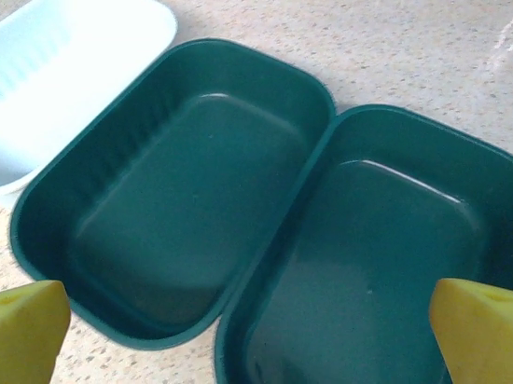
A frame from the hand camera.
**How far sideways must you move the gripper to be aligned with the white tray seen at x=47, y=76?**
left by 0.216 m

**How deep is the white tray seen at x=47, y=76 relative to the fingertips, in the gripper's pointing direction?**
0.326 m

